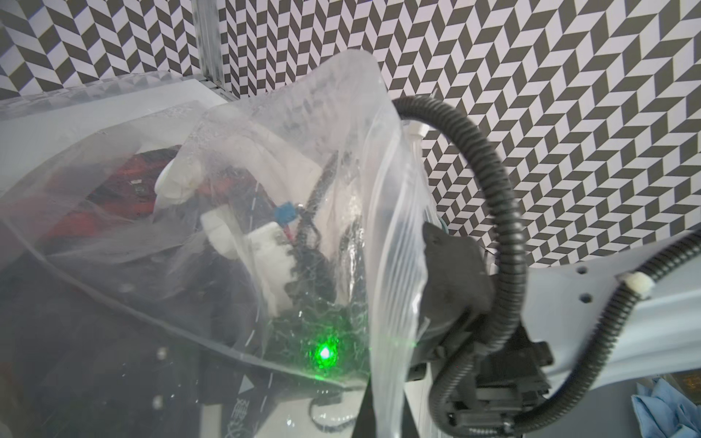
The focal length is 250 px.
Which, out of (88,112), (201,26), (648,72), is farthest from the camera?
(201,26)

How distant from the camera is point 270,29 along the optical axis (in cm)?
49.3

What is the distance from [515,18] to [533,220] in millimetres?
346

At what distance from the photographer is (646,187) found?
1.356 feet

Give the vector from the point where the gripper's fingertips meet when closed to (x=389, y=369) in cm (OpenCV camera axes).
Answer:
(0.9, -0.7, -1.6)

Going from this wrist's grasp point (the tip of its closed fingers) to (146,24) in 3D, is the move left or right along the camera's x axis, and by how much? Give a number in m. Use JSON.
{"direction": "left", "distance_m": 0.385}

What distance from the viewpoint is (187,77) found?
1.782 ft

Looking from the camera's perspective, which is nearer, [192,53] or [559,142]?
[559,142]

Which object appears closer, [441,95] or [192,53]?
[441,95]

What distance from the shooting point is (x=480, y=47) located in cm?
39.5

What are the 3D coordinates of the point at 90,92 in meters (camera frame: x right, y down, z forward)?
(-0.466, -0.215, 0.422)

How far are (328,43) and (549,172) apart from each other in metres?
0.475

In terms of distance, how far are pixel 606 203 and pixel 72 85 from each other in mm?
939

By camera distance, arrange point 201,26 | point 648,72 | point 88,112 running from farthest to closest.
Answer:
point 201,26
point 88,112
point 648,72

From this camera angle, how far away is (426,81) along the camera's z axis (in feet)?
1.482

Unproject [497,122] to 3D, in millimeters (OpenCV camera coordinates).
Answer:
(248, -176, 446)

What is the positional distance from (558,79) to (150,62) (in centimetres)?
72.6

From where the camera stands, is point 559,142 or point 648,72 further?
point 559,142

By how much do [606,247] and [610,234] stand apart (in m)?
0.031

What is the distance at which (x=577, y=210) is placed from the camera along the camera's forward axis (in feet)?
1.557

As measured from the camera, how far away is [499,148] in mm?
466

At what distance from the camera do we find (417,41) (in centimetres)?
41.8

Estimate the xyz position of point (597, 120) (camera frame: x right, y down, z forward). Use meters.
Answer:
(0.375, -0.158, 0.389)

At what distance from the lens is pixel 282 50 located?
1.683ft

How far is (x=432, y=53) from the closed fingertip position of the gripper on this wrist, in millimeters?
480

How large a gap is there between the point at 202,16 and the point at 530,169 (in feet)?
2.338
